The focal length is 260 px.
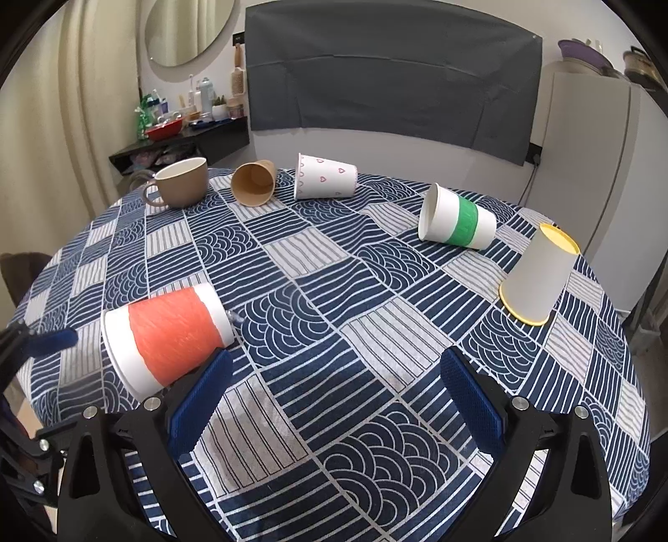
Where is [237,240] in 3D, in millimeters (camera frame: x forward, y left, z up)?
(306, 121, 46)

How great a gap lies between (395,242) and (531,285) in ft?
0.556

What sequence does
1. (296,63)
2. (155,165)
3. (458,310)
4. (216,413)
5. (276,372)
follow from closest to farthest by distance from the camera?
(216,413) < (276,372) < (458,310) < (296,63) < (155,165)

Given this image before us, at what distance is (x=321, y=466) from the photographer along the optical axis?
0.129m

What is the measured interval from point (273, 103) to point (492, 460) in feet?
3.811

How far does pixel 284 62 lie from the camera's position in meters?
0.718

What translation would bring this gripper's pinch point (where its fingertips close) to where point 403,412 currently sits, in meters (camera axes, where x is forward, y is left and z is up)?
(0.029, -0.048, -0.058)

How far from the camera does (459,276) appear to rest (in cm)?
26.4

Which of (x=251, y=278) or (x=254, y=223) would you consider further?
(x=254, y=223)

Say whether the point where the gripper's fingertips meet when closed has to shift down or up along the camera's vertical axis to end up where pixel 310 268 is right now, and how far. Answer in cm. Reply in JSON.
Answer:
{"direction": "up", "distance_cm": 4.6}

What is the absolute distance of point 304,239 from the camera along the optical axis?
1.001 ft

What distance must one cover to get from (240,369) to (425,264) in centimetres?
21.9

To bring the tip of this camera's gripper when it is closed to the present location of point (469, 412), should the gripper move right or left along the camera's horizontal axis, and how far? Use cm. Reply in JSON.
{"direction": "right", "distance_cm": 5.1}

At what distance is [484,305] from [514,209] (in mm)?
317

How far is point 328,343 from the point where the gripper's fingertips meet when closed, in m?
0.074

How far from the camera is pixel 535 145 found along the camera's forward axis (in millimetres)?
681

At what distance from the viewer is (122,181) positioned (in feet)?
2.828

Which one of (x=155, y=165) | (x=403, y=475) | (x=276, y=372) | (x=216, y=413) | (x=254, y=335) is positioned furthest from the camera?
(x=155, y=165)

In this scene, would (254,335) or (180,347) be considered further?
(254,335)

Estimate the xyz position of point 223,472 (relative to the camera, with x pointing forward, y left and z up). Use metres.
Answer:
(0.119, 0.070, -0.126)

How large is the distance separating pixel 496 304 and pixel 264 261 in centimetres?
25.6

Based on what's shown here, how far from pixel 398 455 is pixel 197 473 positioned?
0.441 ft

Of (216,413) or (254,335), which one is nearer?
(216,413)

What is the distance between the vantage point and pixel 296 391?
170 mm

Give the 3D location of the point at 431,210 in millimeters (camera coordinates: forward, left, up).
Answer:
(294, -122, 83)

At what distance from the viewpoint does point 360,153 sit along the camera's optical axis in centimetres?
92.2

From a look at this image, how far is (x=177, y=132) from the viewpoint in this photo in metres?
0.775
